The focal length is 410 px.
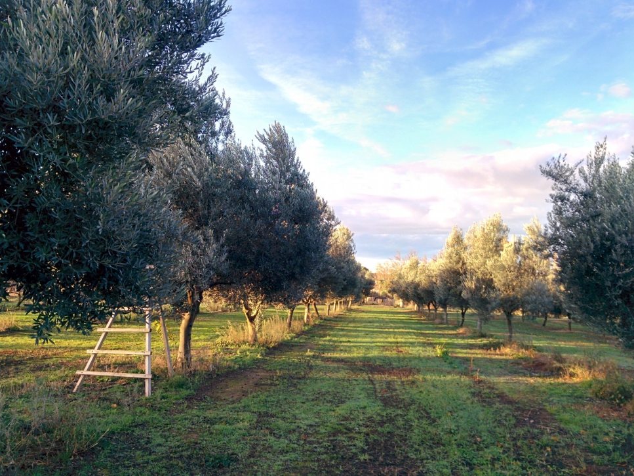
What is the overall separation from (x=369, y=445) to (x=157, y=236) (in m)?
5.83

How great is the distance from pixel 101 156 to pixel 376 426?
7.93 metres

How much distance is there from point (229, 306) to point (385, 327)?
25.9 m

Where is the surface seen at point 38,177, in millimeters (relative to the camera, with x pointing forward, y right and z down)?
(4193, -2863, -619)

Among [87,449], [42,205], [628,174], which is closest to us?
[42,205]

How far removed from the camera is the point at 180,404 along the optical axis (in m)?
10.3

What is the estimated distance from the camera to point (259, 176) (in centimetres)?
1309

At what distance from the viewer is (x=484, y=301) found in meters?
30.2

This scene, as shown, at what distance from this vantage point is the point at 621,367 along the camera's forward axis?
60.7 feet

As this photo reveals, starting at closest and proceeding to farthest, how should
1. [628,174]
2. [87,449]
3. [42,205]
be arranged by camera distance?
[42,205], [87,449], [628,174]

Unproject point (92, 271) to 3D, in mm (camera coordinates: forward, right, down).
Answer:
(4533, -2497, 372)

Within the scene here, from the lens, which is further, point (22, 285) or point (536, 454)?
point (536, 454)

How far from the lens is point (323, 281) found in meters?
34.1

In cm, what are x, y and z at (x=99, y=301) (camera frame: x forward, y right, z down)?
(478, -254, 74)

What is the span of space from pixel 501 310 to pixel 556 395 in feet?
50.7

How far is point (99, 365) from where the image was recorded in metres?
13.5

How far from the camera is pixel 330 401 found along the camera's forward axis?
11375 mm

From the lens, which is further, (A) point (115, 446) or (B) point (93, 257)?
(A) point (115, 446)

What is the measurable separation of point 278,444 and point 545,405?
27.4ft

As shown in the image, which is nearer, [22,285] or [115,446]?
[22,285]

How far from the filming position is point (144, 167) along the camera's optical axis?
6474mm

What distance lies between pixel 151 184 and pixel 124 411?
552 cm

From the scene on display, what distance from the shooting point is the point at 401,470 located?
6.95 m
